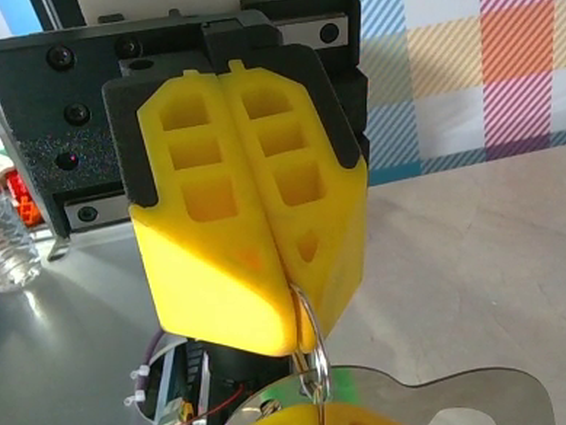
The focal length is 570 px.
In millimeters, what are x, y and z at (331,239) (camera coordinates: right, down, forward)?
(10, 5, 112)

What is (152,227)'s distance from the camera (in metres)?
0.110

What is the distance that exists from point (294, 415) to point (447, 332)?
1.390 feet

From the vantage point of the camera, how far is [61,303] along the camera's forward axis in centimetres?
63.9

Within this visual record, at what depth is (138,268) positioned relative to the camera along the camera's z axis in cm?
66.4

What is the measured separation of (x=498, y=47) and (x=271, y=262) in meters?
0.658

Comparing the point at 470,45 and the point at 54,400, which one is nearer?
the point at 54,400

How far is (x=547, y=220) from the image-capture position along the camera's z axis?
57.0 centimetres

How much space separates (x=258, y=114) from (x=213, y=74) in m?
0.016

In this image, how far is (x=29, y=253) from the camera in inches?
27.17

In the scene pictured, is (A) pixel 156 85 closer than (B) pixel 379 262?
Yes

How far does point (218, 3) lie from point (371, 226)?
1.604 ft

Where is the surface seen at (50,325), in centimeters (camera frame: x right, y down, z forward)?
(-24.4, 11.9, 61.0)

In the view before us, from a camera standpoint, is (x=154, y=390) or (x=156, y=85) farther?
(x=154, y=390)

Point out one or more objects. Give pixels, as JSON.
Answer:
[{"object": "keyring", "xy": [312, 335]}]

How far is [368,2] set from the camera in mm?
642

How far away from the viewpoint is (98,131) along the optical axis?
0.515ft

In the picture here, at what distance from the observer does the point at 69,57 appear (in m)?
0.145
